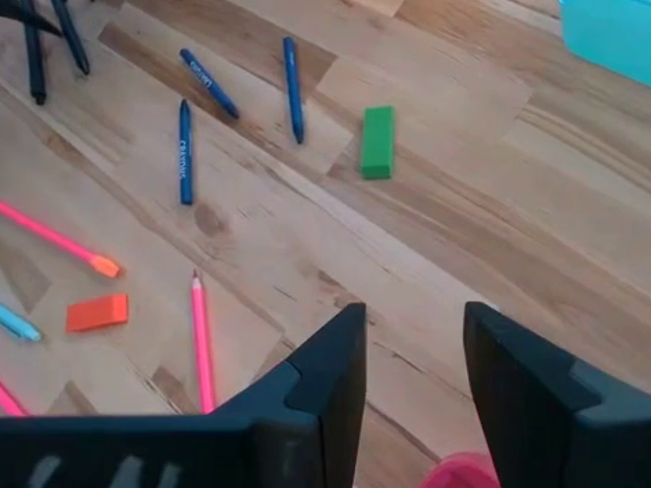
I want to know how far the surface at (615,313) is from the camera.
22.4cm
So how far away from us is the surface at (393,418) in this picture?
25.7cm
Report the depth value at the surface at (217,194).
34.2cm
